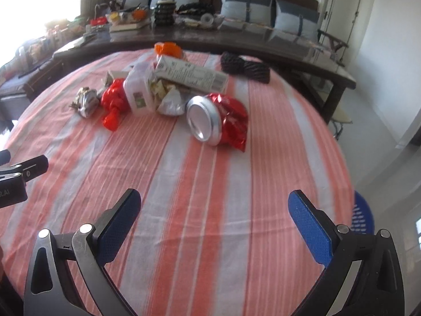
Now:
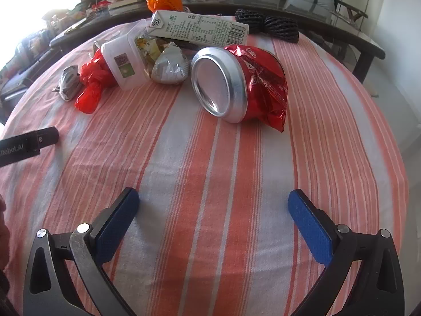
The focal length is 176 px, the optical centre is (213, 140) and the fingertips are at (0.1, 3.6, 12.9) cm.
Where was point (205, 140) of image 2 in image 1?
[194, 155]
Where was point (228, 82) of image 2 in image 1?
[210, 120]
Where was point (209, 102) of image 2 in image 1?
[198, 132]
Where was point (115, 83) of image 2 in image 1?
[129, 110]
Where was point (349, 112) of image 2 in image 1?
[300, 137]
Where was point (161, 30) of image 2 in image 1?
[164, 73]
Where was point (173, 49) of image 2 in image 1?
[175, 92]
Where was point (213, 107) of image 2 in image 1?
[200, 135]
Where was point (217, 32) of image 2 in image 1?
[205, 79]
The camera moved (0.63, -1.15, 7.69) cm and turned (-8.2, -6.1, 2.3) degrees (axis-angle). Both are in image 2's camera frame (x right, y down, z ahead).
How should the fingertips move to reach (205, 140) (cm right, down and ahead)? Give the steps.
Same point in image 1: (194, 155)
Lens distortion: too large to triangulate
Depth ~ 13.7 cm
Right of the camera = (x - centre x) * depth / focal length = (205 - 213) * 13.7 / 176 = -0.6 cm
Down from the camera = (y - centre y) * depth / focal length = (140 - 140) * 13.7 / 176 = 0.0 cm
From the fingertips = (right, down, depth) - fingertips = (-0.6, 0.0, 13.7) - (0.1, 3.6, 12.9) = (-0.7, -3.6, 0.8) cm
Between the fingers? no
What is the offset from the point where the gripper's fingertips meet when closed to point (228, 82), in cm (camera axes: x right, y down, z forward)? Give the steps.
Same point in image 1: (210, 120)
Lens distortion: too large to triangulate
Depth ~ 10.7 cm
Right of the camera ~ 1.0 cm
Down from the camera ~ -3.7 cm
From the fingertips = (right, down, depth) - fingertips = (1.0, -3.7, 10.7) - (0.1, 3.6, 12.9) = (0.9, -7.3, -2.2) cm
Between the fingers? no
